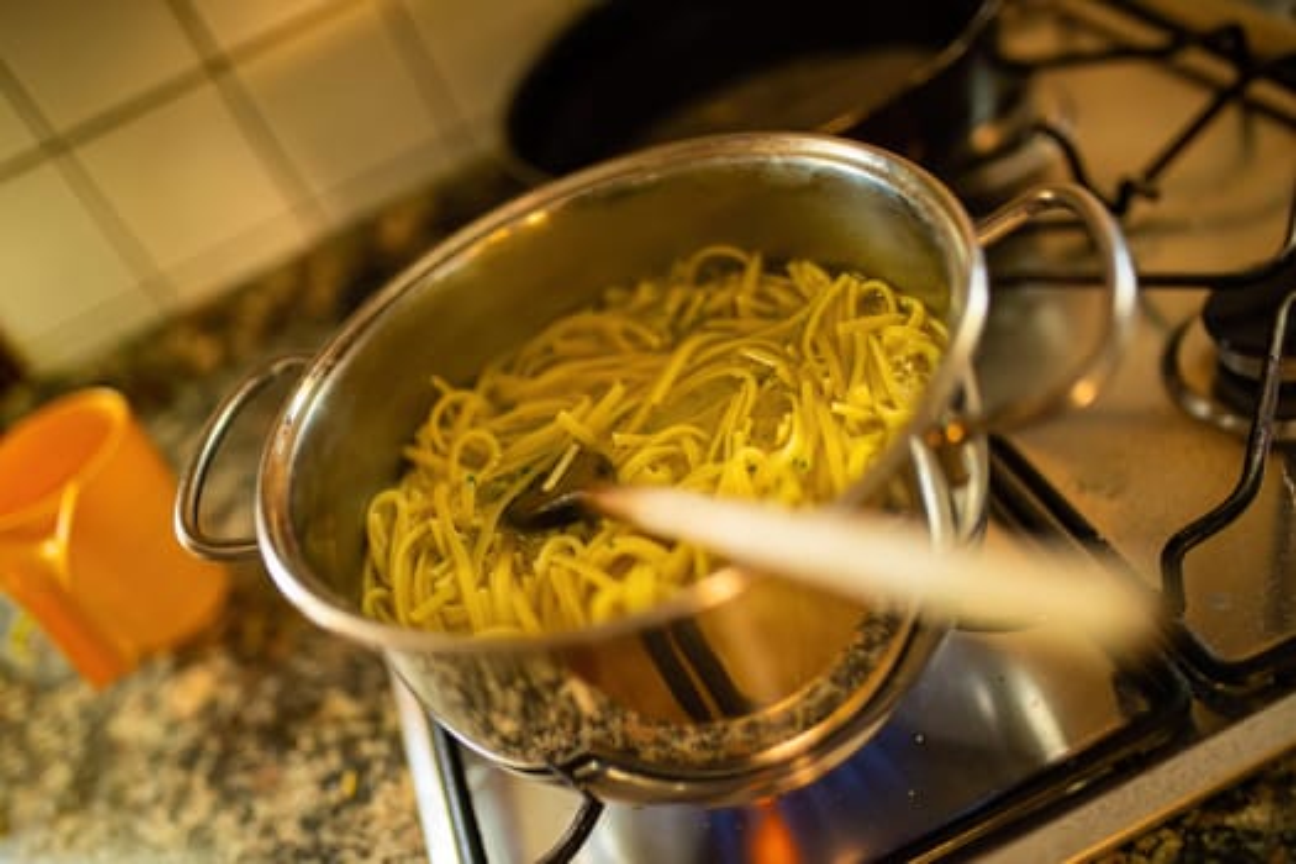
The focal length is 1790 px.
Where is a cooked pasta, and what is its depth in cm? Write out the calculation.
Pixel: (655, 420)
Edges: (364, 583), (917, 302)
Apparent size = √((917 − 364)² + (583 − 302)²) = 620 px
Physical size ≈ 20.2 cm
Depth = focal length × physical size ÷ apparent size = 1790 × 20.2 ÷ 620 = 58.3 cm
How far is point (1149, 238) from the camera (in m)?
0.676
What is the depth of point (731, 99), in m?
0.845
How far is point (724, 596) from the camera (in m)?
0.448
